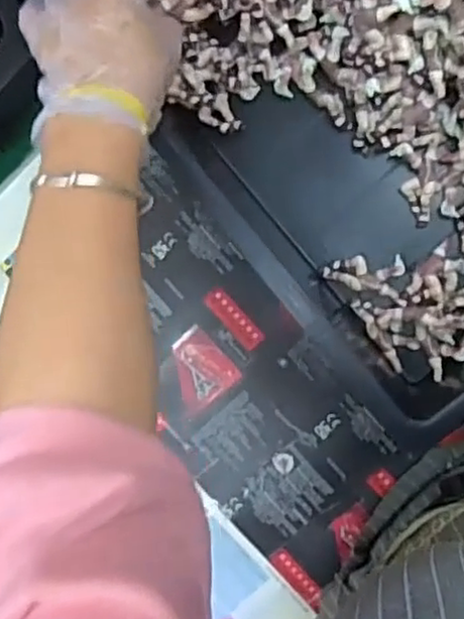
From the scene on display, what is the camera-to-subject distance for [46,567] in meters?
0.257

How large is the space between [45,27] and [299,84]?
0.184m

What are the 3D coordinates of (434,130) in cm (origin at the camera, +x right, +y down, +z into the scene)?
(14.7, -13.0, 47.8)

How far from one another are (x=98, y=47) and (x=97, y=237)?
0.114m

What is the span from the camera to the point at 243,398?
562 millimetres

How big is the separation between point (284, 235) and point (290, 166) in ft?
0.175

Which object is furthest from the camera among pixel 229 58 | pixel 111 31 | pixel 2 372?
pixel 229 58

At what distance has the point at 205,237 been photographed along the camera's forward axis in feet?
1.807

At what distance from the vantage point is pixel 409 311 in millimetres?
488

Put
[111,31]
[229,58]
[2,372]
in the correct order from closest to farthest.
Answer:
[2,372], [111,31], [229,58]

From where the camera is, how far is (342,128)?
503 millimetres

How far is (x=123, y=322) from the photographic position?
34.8cm

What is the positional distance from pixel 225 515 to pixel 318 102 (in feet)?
1.104

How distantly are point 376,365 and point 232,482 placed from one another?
158 mm

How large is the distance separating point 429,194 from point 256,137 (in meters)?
0.138

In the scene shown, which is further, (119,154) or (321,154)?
(321,154)

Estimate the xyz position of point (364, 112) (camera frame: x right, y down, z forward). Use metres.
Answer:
(0.097, -0.142, 0.482)

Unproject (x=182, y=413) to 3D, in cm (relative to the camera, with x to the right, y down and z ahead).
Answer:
(-3.8, 8.4, 57.1)

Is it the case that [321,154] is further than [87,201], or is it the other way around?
[321,154]

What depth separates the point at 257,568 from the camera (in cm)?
57.4

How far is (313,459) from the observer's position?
0.551 metres

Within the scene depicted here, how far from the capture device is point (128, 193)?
376mm
